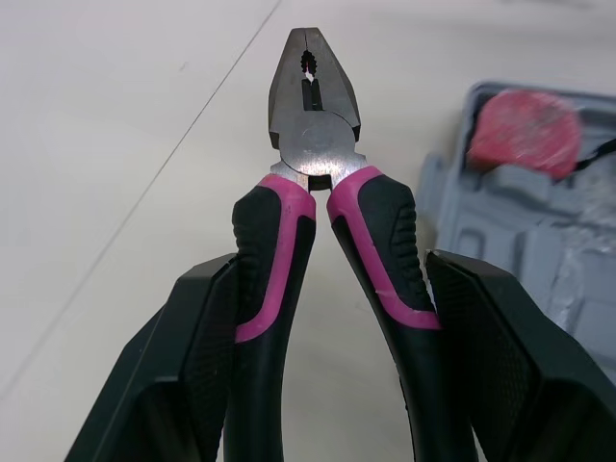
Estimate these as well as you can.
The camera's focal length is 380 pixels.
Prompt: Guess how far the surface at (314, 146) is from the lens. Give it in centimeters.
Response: About 10.9cm.

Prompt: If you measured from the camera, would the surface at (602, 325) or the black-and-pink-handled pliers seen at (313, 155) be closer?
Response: The black-and-pink-handled pliers seen at (313, 155).

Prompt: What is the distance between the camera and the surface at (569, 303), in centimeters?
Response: About 19.0cm.

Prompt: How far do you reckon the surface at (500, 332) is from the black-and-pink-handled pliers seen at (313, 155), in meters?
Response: About 0.068m.

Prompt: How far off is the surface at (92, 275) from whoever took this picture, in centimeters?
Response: About 25.5cm.

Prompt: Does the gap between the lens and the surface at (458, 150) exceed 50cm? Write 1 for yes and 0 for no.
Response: 0

